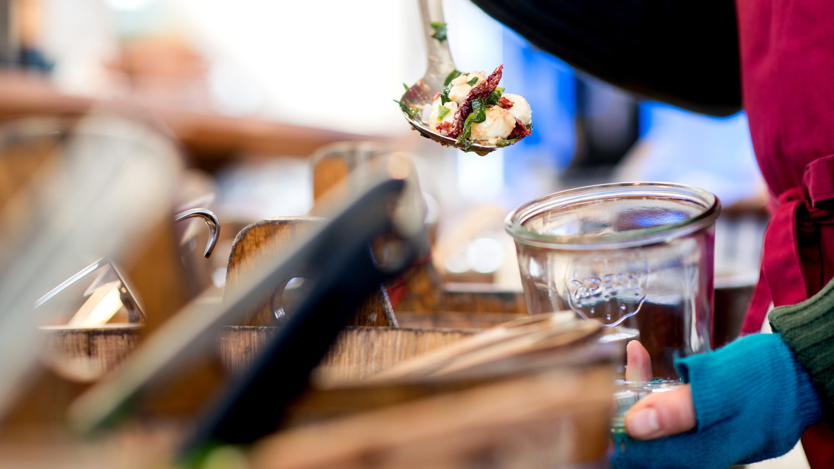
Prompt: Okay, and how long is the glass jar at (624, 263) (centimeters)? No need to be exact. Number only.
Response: 11

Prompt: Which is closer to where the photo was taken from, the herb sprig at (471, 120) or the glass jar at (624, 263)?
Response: glass jar

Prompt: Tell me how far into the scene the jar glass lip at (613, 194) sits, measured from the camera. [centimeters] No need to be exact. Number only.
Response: 38

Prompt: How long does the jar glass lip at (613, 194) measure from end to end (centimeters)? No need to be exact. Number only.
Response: 11

